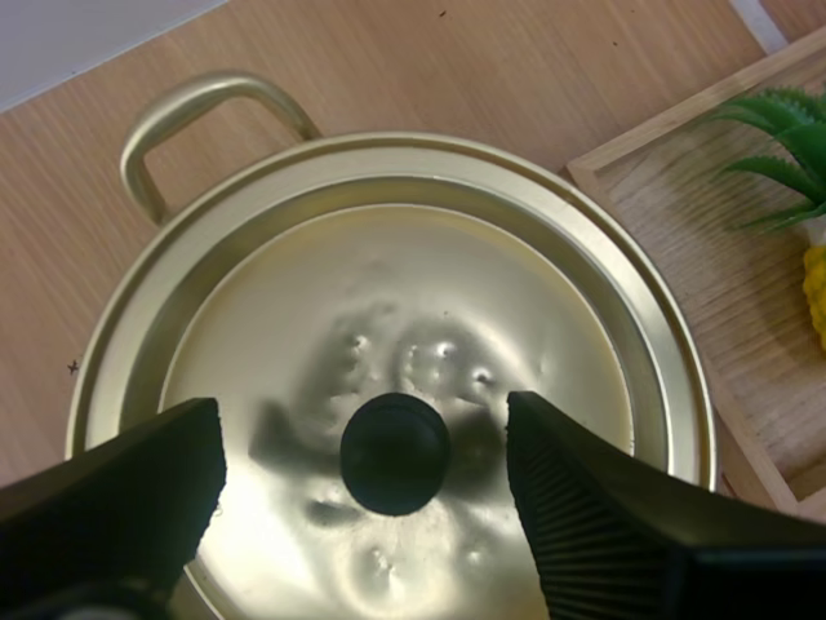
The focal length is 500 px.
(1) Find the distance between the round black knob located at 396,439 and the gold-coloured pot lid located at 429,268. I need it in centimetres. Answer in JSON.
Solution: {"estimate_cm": 5}
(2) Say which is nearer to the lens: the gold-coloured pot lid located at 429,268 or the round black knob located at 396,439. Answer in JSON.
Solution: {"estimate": "round black knob"}
